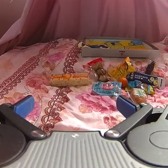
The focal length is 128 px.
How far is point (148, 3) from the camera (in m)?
0.699
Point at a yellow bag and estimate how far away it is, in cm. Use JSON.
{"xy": [121, 69], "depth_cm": 45.4}
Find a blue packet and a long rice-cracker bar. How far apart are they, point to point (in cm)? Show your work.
Blue packet: at (106, 87), depth ≈ 38.6 cm
Long rice-cracker bar: at (69, 79), depth ≈ 40.4 cm
Gap in the image plane ≈ 11.9 cm
Depth gap = 40.4 − 38.6 = 1.8 cm
Distance = √(gap in the image plane² + depth gap²) = √(11.9² + 1.8²) = 12.0 cm
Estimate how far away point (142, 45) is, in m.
0.663
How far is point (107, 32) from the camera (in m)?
0.837
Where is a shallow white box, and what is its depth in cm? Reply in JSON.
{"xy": [119, 53], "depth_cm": 49.6}
